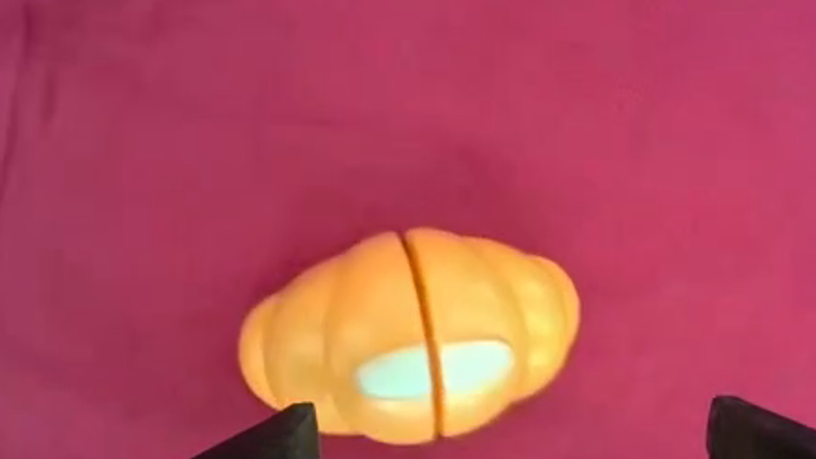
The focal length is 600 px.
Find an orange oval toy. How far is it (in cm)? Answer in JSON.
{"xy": [411, 335], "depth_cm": 11.2}
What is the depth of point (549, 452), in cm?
16.5
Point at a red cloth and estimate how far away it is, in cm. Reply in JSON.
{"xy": [748, 149], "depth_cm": 15.4}
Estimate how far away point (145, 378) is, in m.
0.14
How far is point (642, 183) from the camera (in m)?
0.15
